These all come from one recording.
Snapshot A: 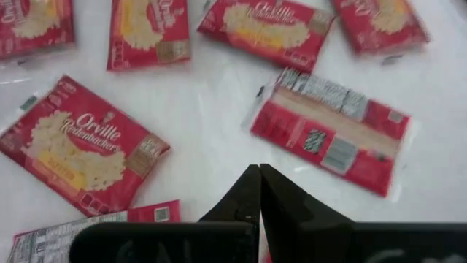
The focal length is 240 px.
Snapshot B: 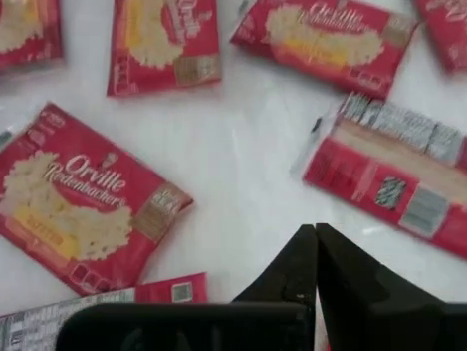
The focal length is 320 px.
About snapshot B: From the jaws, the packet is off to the left as seen in the photo.
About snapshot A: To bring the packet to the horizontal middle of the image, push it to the right.
